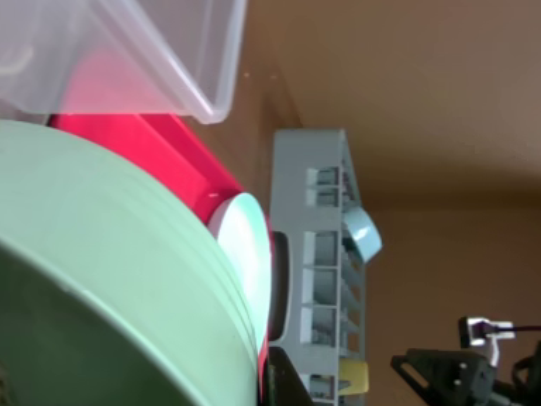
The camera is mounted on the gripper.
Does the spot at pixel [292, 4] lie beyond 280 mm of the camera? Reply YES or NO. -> YES
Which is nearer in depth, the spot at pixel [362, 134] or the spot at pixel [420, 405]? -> the spot at pixel [362, 134]
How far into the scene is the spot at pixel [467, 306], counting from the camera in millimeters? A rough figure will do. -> 1027 mm
